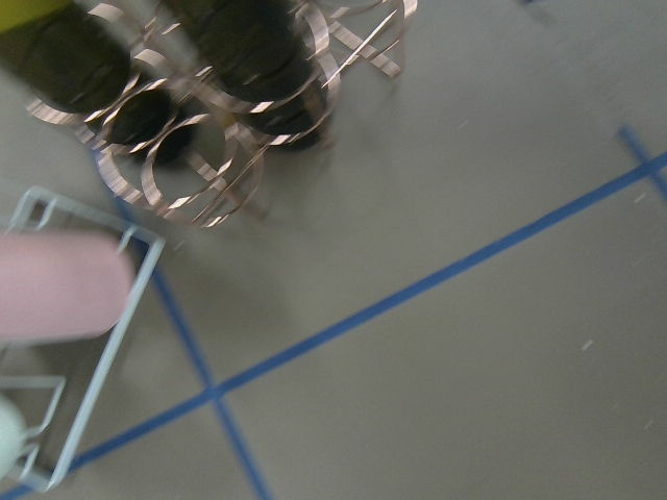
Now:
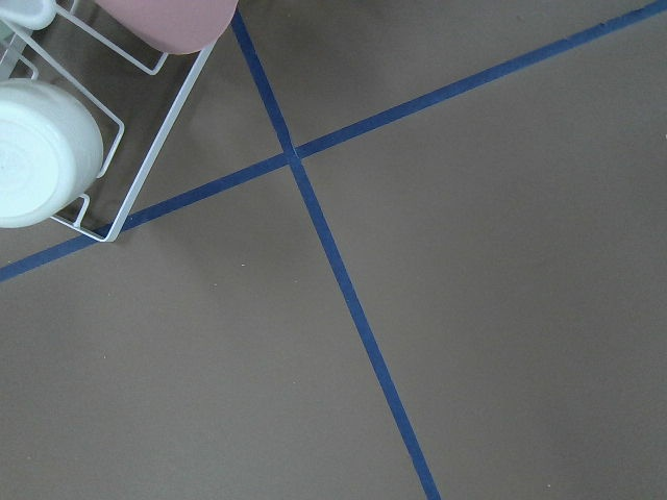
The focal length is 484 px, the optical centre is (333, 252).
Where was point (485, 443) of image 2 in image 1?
out of view
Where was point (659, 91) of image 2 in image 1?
[641, 226]
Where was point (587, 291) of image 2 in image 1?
[583, 437]
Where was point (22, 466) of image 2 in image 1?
out of view
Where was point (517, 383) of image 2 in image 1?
out of view
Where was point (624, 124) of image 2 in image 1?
[607, 263]
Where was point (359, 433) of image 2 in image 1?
out of view
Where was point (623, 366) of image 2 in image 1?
out of view
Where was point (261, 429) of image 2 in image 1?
out of view
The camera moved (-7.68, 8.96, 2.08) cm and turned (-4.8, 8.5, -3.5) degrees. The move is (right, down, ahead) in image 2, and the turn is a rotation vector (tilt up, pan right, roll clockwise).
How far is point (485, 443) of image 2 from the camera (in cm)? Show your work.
In image 1: out of view, so can't triangulate
Estimated depth ≈ 38.9 cm
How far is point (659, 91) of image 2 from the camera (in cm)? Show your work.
In image 1: (641, 226)
Lens distortion: small
Corrected for the turn = (641, 226) rotated by (4.8, -8.5, 3.5) degrees = (552, 204)
Disparity in y = 204 - 91 = 113 px
Pixels from centre = 204 - 252 = -48 px
Depth = (focal length * move down - pixels from centre * move ahead) / disparity = (484 * 8.96 - (-48) * 2.08) / 113 = (4336.64 - (-99.84)) / 113 = 4436.48 / 113 = 39.3 cm
